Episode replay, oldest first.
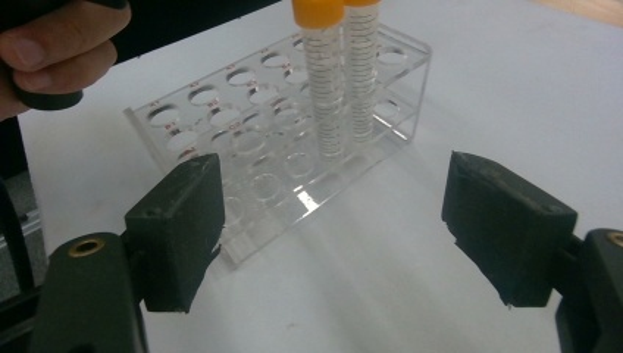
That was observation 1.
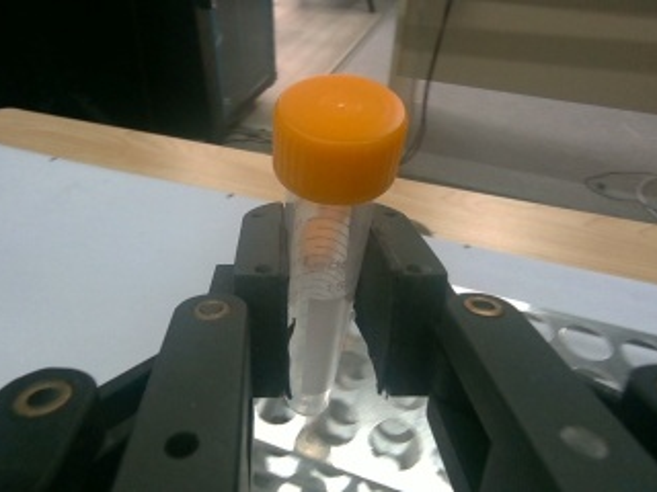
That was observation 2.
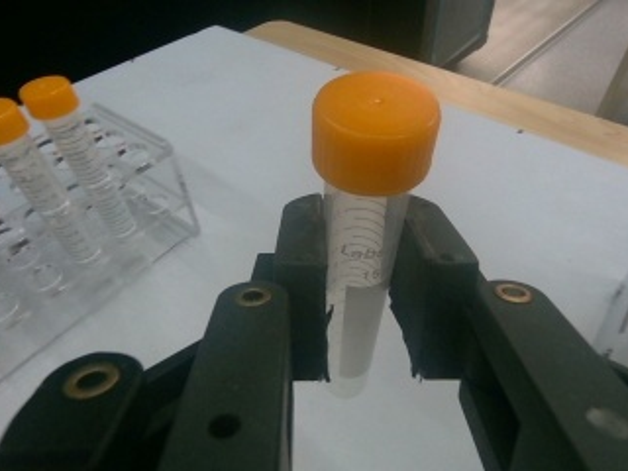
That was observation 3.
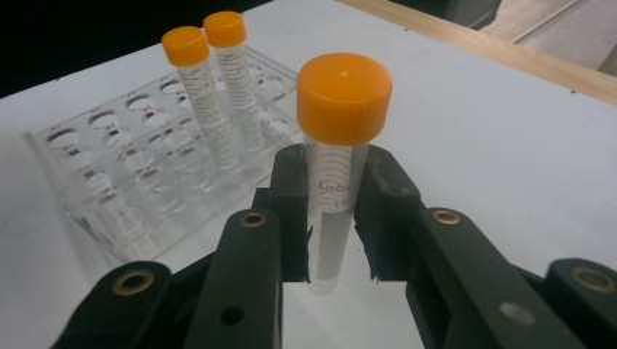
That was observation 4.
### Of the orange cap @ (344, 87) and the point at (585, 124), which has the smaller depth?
the orange cap @ (344, 87)

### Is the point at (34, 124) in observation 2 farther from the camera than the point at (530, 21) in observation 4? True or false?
false

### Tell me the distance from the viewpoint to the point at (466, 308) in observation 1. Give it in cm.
15.9 centimeters

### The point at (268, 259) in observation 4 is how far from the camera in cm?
6.0 centimeters

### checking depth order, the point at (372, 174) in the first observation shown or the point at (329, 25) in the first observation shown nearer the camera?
the point at (329, 25) in the first observation shown

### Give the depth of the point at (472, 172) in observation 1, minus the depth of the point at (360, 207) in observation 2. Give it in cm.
2.1 centimeters

